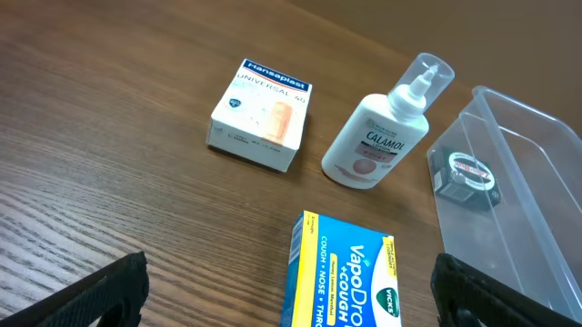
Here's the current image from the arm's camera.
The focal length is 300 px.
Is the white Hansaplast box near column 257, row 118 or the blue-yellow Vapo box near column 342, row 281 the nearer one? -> the blue-yellow Vapo box
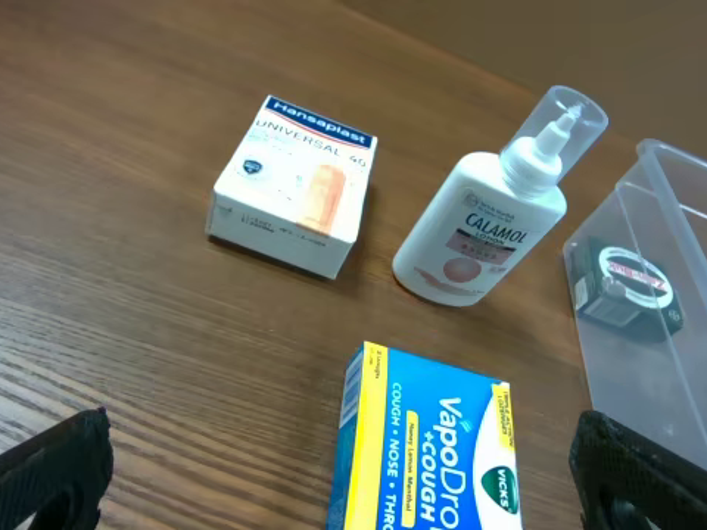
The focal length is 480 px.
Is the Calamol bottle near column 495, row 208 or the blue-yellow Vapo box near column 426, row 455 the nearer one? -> the blue-yellow Vapo box
